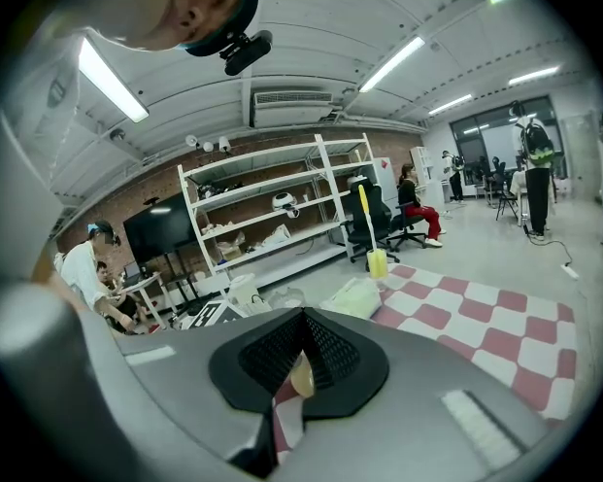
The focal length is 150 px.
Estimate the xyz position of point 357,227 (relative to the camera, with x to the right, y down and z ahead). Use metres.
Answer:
(0.780, -0.180, 1.945)

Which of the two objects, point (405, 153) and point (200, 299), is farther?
point (405, 153)

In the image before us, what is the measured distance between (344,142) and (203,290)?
3.318 meters

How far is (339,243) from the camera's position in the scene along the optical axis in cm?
257.2

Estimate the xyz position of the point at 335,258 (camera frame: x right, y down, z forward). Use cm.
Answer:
(56.4, 28.4, 239.2)

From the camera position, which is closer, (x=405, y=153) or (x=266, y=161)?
(x=266, y=161)

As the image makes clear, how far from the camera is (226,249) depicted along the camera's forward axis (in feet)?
5.687

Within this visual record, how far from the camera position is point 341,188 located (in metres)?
2.671

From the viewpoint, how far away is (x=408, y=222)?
5.613 feet

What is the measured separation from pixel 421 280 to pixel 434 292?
2.85 inches

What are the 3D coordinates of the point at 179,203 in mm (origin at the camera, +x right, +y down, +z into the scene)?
(-1659, -493, 1631)

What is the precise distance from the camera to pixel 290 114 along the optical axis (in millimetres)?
1912

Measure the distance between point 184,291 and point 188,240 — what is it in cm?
86.1

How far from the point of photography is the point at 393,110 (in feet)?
8.353

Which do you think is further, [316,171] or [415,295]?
[316,171]

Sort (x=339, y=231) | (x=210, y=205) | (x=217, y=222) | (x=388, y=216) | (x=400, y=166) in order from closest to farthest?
(x=388, y=216) → (x=210, y=205) → (x=217, y=222) → (x=339, y=231) → (x=400, y=166)

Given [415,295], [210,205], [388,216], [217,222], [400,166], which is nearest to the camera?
[415,295]

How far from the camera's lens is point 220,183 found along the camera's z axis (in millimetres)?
2127

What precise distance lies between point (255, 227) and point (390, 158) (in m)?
3.664

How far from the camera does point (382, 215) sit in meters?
1.771

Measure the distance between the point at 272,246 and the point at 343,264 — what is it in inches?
41.21

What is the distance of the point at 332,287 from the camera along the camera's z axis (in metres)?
1.648

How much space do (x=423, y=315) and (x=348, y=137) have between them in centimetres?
353.6
